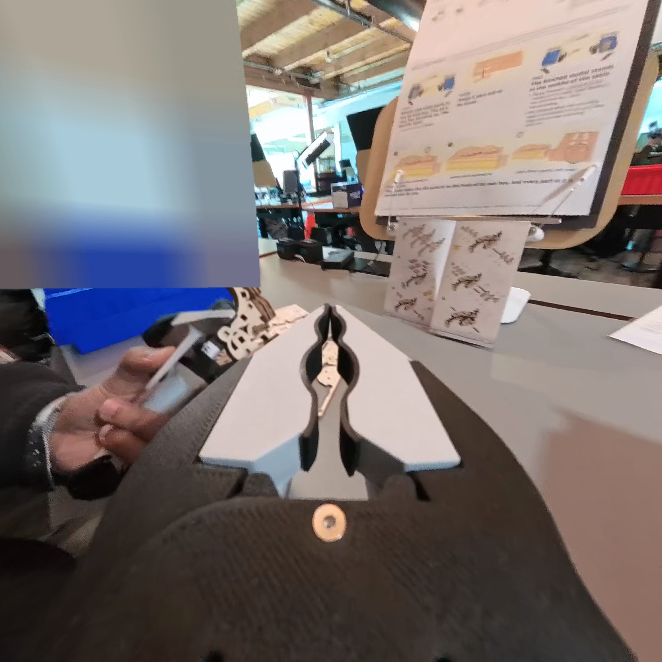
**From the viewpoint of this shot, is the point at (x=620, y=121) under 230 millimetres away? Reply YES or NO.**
NO

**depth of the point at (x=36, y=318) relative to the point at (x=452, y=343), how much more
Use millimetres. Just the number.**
393

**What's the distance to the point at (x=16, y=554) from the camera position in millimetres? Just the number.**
207

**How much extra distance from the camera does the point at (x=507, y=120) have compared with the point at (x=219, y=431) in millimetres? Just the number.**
304

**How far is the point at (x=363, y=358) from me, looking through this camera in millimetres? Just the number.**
96

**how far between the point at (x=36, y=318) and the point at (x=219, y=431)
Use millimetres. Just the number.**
1086

